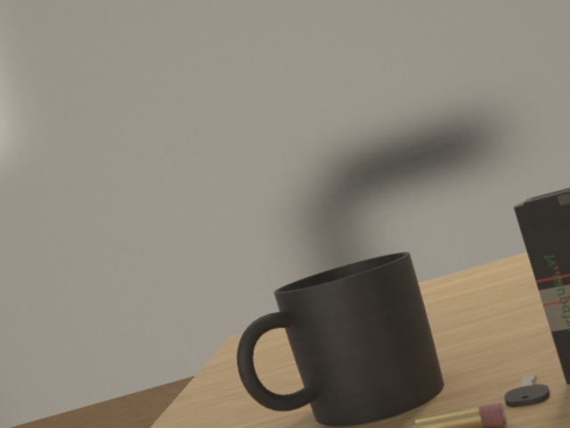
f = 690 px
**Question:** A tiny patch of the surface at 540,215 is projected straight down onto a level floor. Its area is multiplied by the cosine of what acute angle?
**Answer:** 90°

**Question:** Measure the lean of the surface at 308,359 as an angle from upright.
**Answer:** 2°

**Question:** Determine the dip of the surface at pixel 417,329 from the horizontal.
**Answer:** 88°

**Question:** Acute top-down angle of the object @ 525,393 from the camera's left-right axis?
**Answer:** 66°

